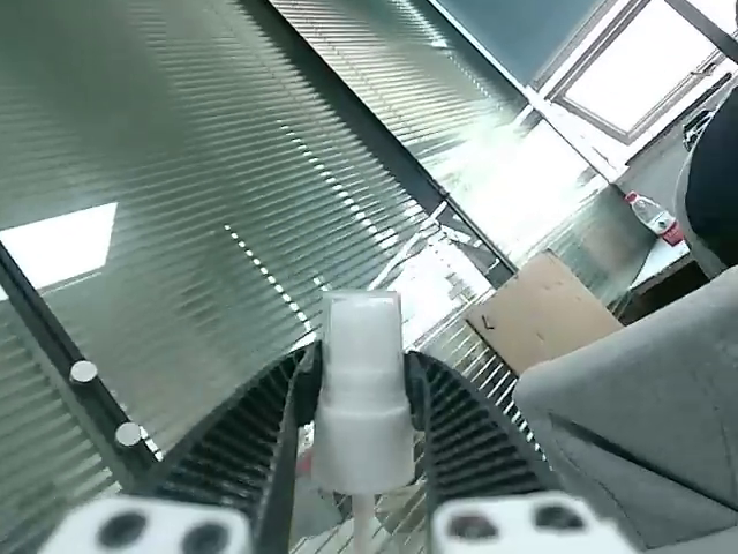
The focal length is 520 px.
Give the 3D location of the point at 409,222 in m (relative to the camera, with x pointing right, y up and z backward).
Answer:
(0.101, 0.104, -1.147)

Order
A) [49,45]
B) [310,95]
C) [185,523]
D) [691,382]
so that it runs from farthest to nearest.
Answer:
[310,95] → [49,45] → [691,382] → [185,523]

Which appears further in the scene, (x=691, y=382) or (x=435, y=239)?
(x=435, y=239)

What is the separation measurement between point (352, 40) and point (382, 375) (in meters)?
1.528

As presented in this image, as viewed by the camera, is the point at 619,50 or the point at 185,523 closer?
the point at 185,523

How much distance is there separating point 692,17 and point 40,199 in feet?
4.103

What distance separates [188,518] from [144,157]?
2.788ft

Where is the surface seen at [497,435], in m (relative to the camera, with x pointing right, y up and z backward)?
(0.024, -0.029, -0.093)

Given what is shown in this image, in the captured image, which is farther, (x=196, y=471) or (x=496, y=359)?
(x=496, y=359)

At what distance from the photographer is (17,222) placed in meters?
0.658

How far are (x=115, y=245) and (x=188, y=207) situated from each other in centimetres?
14.2

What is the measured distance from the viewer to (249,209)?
89.9 cm

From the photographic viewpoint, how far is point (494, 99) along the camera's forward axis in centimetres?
176.8

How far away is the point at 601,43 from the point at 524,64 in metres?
0.300

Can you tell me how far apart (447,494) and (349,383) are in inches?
1.89

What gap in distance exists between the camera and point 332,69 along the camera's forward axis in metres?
1.329

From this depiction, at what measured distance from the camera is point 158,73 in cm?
96.2

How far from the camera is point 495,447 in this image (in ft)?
0.295

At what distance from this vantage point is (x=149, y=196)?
2.609 ft

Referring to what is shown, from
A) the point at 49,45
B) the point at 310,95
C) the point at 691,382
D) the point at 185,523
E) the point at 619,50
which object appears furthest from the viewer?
the point at 619,50

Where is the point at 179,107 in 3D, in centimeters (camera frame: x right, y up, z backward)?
(-33.0, 28.9, -94.1)

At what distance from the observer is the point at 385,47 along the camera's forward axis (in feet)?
5.166

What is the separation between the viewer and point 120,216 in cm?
74.6
